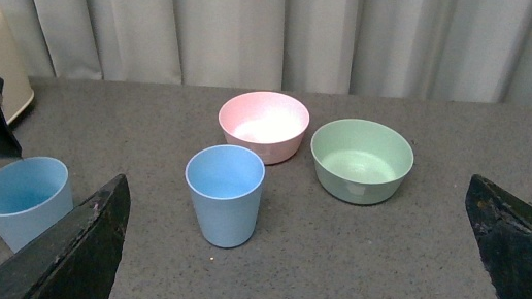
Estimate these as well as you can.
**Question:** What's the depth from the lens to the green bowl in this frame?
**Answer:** 20.9 in

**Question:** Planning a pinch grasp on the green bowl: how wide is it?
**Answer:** 4.5 in

